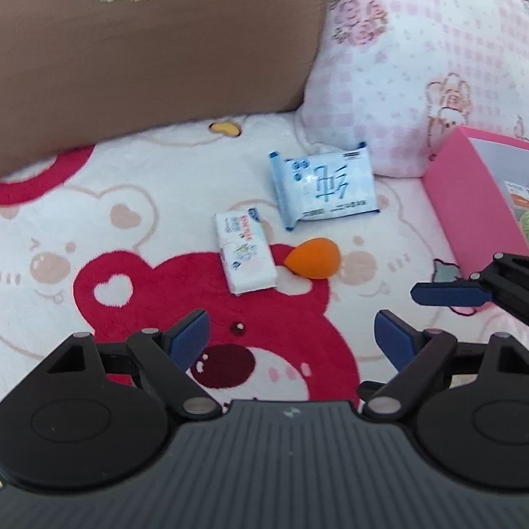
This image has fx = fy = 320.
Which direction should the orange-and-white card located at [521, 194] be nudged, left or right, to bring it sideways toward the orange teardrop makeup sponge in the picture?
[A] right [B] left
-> [B]
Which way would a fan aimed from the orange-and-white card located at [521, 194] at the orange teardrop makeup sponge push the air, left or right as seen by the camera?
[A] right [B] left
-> [B]
